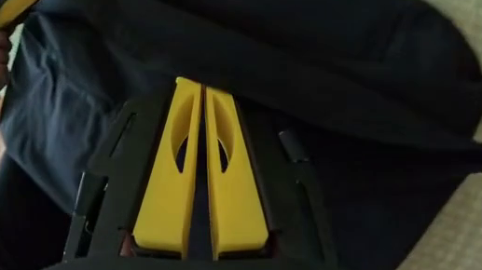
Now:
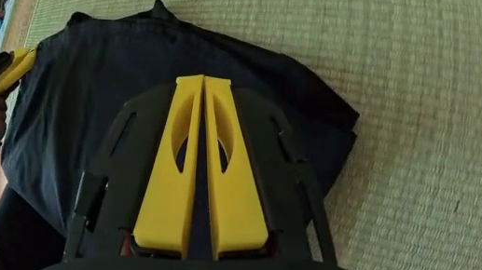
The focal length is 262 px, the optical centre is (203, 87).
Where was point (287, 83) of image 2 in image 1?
[426, 32]
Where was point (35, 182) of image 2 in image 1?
[39, 152]
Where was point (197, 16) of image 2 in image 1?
out of view
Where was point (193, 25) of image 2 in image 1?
out of view
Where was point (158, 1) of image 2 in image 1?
out of view
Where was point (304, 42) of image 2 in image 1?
out of view
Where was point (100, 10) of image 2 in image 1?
out of view
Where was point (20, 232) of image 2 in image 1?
[21, 205]
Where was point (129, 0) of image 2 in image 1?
out of view
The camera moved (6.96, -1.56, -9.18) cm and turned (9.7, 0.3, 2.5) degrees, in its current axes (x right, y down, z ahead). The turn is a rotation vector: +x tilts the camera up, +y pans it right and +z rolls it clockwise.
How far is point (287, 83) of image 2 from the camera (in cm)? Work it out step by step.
In image 1: (426, 32)
Lens distortion: too large to triangulate
Depth by eye ≈ 23.3 cm
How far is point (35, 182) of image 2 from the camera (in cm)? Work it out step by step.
In image 1: (39, 152)
Lens distortion: too large to triangulate
Depth by eye ≈ 46.7 cm
